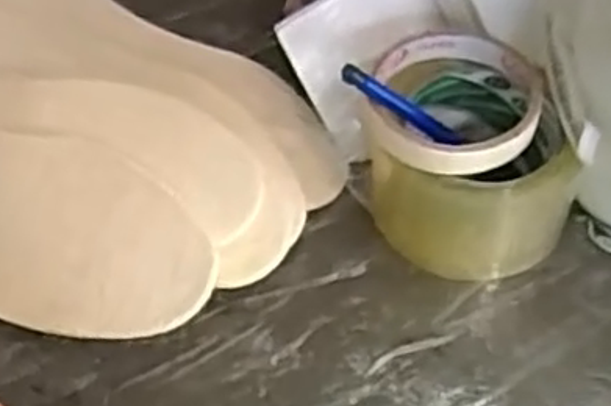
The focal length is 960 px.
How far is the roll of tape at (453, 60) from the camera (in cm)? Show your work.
Opposite edges: (361, 105), (544, 105)
True span ≈ 9.0 cm
Span in the image = 544 - 361 = 183 px
Depth = focal length * true span / span in the image = 960 * 9.0 / 183 = 47.2 cm
